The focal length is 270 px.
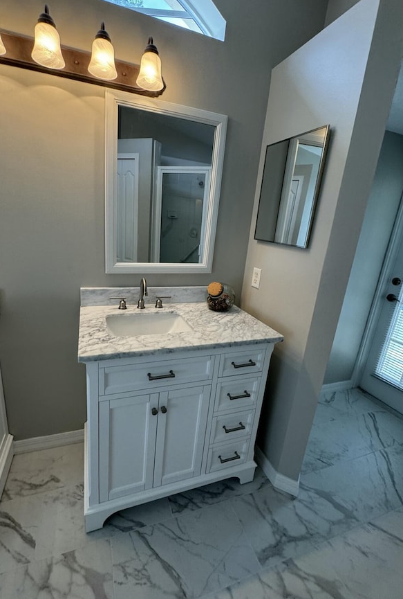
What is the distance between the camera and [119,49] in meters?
1.27

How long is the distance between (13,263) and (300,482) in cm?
201

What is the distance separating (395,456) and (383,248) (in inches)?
63.3

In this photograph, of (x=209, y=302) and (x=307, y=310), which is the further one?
(x=209, y=302)

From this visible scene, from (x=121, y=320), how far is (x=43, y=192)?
2.42ft

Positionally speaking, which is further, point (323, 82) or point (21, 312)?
point (21, 312)

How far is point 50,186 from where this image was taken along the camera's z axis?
1.33 meters

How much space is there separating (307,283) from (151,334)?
873mm

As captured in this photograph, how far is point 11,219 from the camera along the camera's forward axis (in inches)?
51.7

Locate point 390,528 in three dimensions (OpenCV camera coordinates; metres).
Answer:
(0.98, 1.19, 1.43)

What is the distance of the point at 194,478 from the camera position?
144 centimetres

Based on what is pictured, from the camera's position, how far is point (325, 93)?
1171 millimetres

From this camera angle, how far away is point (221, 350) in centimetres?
126

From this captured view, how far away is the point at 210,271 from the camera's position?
1.74 meters

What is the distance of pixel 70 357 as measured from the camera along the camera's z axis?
162 centimetres

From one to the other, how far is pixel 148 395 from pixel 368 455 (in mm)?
1690

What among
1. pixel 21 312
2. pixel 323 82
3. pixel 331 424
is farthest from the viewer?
pixel 331 424

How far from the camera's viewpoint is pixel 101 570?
3.81 feet

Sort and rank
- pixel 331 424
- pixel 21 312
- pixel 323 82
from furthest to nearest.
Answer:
pixel 331 424, pixel 21 312, pixel 323 82

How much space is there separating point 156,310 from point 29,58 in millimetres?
1253

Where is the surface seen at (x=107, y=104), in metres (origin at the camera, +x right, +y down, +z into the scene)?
(-0.45, -0.94, 1.29)

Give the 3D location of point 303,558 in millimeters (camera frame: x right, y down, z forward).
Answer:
(464, 1173, 1261)

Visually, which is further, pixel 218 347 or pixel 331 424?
pixel 331 424
